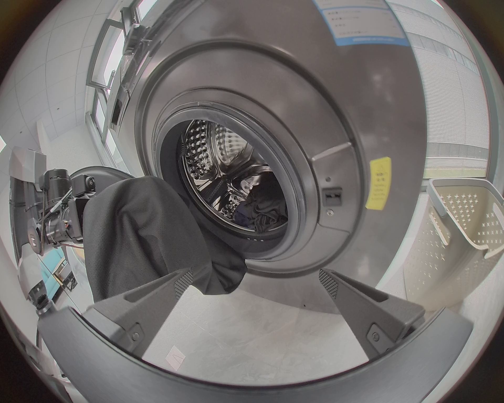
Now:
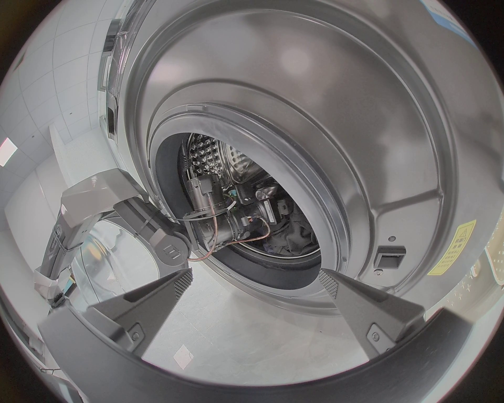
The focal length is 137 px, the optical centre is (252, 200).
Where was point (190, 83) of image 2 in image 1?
[202, 88]
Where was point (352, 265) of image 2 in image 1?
[310, 209]
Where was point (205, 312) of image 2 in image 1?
[195, 300]
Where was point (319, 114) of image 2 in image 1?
[274, 109]
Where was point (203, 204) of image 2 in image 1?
moved
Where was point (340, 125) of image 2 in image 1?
[285, 114]
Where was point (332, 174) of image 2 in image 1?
[283, 141]
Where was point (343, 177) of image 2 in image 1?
[290, 142]
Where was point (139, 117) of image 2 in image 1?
[149, 108]
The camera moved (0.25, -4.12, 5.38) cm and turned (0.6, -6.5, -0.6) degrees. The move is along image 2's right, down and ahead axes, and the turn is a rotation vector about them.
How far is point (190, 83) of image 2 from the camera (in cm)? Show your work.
Same point in image 1: (202, 88)
Lens distortion: too large to triangulate
Depth by eye ~ 7.2 cm
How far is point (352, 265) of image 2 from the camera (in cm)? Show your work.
Same point in image 1: (310, 209)
Lens distortion: too large to triangulate
Depth by eye ~ 8.8 cm
